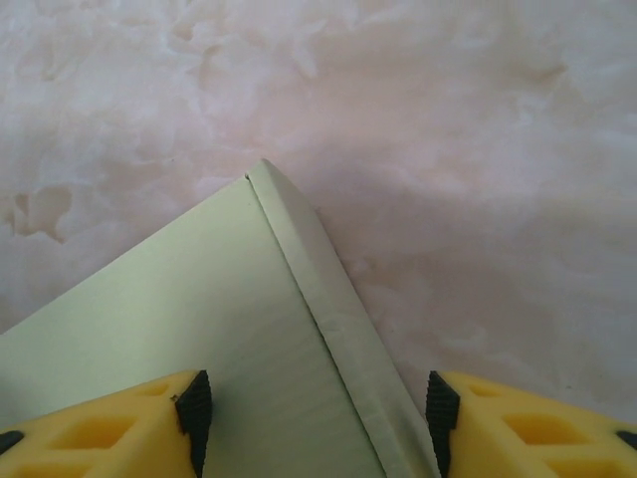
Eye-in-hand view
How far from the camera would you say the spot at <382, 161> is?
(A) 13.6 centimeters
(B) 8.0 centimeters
(A) 13.6 centimeters
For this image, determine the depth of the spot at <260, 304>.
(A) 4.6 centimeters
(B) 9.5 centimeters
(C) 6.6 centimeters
(B) 9.5 centimeters
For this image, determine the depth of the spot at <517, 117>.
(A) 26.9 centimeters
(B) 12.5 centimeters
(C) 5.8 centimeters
(B) 12.5 centimeters
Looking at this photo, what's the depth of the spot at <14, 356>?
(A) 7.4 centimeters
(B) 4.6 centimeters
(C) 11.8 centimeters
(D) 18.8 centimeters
(C) 11.8 centimeters
